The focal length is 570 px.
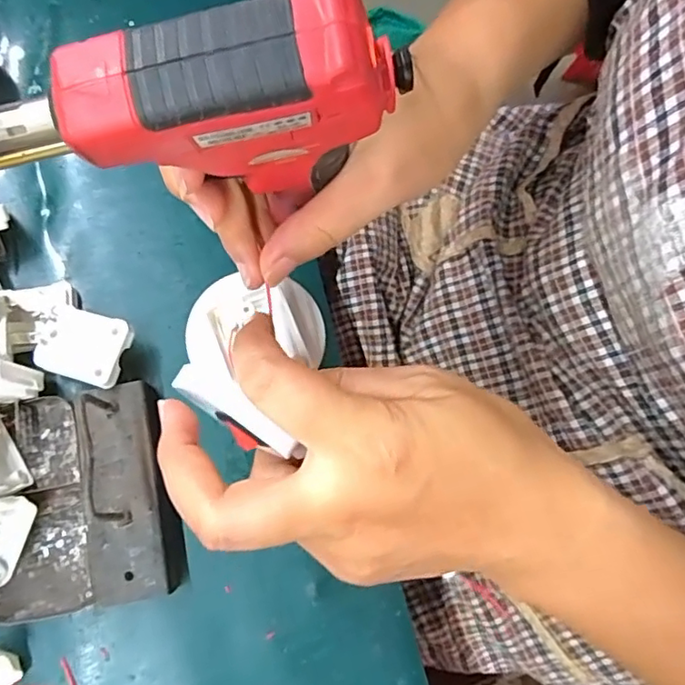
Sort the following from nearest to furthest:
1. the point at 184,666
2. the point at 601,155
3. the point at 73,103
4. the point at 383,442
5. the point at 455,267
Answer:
the point at 73,103
the point at 383,442
the point at 601,155
the point at 184,666
the point at 455,267

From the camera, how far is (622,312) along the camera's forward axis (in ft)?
0.88

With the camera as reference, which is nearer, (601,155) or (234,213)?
(234,213)

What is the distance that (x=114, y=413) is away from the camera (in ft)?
0.97

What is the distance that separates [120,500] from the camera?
28.7 centimetres

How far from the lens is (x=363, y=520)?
0.19 metres

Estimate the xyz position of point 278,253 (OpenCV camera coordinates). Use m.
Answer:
(-0.026, -0.035, 0.221)

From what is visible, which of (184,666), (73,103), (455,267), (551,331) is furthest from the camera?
(455,267)

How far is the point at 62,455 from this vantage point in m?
0.30

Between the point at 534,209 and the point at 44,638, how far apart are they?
0.38 m

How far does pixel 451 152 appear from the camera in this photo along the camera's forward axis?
232 mm

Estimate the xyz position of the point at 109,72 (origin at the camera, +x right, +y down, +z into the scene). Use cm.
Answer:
(-5.9, -6.8, 13.5)

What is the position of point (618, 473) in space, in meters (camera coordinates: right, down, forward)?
(0.139, 0.067, 0.324)

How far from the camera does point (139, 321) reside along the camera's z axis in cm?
33.5

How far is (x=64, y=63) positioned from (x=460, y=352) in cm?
30.1

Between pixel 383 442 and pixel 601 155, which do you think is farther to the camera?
pixel 601 155

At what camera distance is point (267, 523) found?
0.19 m

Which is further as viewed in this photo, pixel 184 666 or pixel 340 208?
pixel 184 666

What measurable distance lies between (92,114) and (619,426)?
31.2 cm

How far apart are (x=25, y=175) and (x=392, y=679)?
36.0cm

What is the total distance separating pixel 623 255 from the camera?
25.2cm

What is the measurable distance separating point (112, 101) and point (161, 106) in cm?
1.3

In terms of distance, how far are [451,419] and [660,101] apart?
0.15 meters
